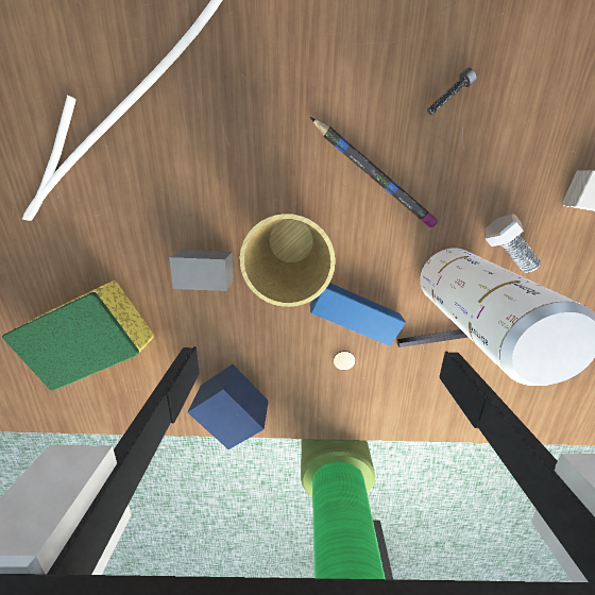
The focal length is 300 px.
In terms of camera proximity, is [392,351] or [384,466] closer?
[392,351]

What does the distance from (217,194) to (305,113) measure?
0.321 feet

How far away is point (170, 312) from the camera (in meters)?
0.308

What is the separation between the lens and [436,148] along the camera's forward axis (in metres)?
0.248

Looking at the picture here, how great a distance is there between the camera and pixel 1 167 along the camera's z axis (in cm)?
25.9

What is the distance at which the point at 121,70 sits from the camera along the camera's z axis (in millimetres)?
232

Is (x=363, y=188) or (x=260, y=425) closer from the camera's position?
(x=363, y=188)

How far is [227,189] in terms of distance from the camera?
10.34 inches

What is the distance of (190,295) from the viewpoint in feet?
0.985

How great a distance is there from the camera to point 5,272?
295 millimetres

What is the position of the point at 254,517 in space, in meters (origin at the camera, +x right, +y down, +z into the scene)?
(-0.243, 1.247, 1.719)

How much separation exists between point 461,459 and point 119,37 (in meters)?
1.900

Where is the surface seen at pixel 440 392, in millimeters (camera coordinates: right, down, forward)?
(159, 106, 339)

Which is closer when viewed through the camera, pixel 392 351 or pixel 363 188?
pixel 363 188

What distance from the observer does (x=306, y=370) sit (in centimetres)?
33.1

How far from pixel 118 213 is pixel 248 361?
18.8 centimetres

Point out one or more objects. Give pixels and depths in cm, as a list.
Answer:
- coin (343, 360): 32.3 cm
- block (358, 313): 28.1 cm
- pencil (375, 173): 24.8 cm
- cup (287, 260): 28.1 cm
- can (511, 317): 16.6 cm

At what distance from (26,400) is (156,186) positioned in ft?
0.993
